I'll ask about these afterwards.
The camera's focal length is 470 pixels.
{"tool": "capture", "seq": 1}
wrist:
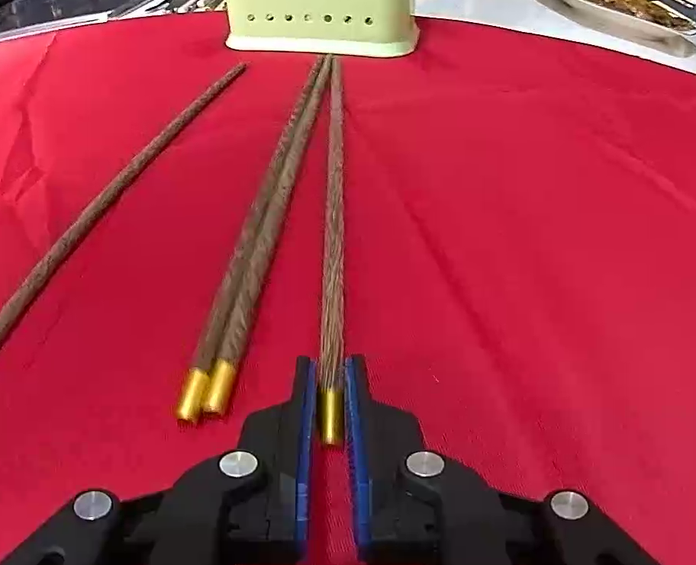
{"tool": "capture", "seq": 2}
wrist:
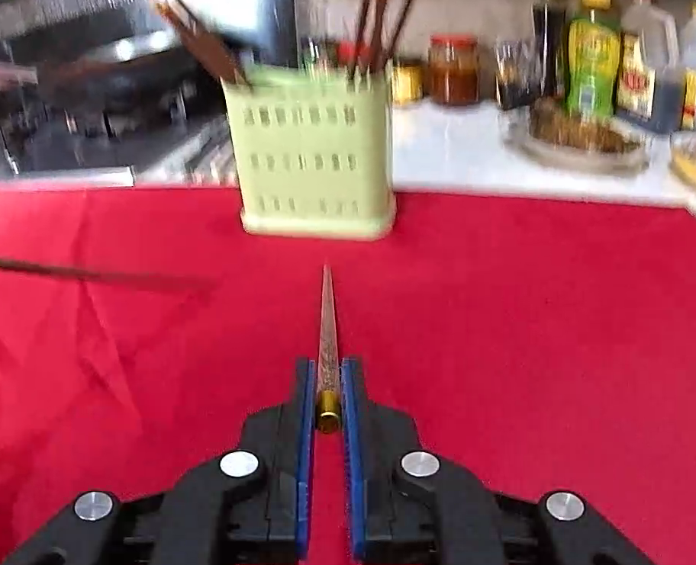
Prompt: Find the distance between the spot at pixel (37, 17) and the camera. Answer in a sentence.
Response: The z-distance from the camera to the spot at pixel (37, 17) is 84.4cm.

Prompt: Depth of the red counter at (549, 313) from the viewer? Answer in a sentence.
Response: Along the camera's viewing axis, the red counter at (549, 313) is 31.4cm out.

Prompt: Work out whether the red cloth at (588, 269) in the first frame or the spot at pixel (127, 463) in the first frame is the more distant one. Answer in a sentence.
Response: Between the red cloth at (588, 269) in the first frame and the spot at pixel (127, 463) in the first frame, the object deeper in the scene is the red cloth at (588, 269) in the first frame.

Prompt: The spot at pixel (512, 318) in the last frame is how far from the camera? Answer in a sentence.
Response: Along the camera's viewing axis, the spot at pixel (512, 318) in the last frame is 31.4cm out.

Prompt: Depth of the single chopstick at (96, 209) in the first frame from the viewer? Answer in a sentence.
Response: From where the picture was taken, the single chopstick at (96, 209) in the first frame is about 18.7cm away.

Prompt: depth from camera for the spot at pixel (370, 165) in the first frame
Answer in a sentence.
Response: Along the camera's viewing axis, the spot at pixel (370, 165) in the first frame is 21.0cm out.

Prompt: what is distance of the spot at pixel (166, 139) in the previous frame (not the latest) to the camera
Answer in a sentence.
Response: The spot at pixel (166, 139) in the previous frame (not the latest) has a depth from the camera of 22.5cm.

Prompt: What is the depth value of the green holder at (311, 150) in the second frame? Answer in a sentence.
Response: The range from the camera to the green holder at (311, 150) in the second frame is 38.3cm.

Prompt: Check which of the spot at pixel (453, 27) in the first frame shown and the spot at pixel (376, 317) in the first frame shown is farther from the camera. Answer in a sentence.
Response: Between the spot at pixel (453, 27) in the first frame shown and the spot at pixel (376, 317) in the first frame shown, the one lying at greater depth is the spot at pixel (453, 27) in the first frame shown.

